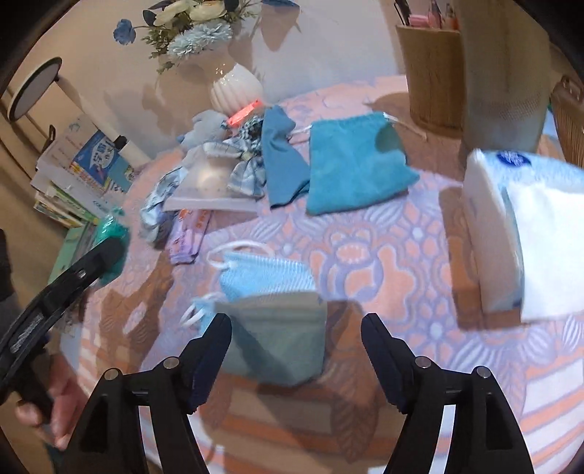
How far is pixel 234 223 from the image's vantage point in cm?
21.2

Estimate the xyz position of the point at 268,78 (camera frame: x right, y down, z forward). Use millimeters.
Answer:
(-48, -338, 322)

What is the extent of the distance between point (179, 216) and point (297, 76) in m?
0.330

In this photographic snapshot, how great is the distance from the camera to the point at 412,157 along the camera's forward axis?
16.8 centimetres

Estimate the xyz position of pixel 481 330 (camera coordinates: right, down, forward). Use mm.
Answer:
(110, 42, 92)

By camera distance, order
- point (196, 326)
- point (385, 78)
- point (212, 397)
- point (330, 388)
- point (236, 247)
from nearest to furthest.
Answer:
point (330, 388), point (212, 397), point (196, 326), point (236, 247), point (385, 78)

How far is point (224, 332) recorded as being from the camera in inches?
3.87

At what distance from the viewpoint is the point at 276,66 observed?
0.980 feet

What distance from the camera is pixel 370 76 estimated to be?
0.294 m

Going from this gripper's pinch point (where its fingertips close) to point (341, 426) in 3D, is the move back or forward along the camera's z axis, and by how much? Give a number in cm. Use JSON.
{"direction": "back", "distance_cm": 2.9}

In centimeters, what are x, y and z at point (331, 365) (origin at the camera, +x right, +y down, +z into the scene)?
(2.2, 6.3, 12.1)

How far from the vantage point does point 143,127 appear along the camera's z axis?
1.305 ft

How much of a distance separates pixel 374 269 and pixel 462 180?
0.362 ft

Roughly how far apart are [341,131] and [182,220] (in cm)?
19.4

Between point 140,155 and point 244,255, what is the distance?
19.97 inches

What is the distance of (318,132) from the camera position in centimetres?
20.9

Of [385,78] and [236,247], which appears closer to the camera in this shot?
[236,247]

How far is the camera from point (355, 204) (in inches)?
6.36

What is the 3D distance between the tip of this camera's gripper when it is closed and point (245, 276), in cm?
4.0

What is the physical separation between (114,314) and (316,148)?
33.8cm

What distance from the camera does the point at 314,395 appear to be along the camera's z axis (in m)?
0.116

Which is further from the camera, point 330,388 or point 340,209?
point 340,209

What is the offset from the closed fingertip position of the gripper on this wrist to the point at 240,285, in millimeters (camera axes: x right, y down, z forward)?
(-33, -20, 1)

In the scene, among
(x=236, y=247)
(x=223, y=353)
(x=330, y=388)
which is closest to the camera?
(x=223, y=353)

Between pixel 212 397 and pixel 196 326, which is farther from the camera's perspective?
pixel 196 326

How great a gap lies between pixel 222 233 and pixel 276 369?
0.144 m

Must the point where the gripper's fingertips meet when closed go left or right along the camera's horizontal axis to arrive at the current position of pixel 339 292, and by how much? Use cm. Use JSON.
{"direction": "right", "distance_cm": 2.8}
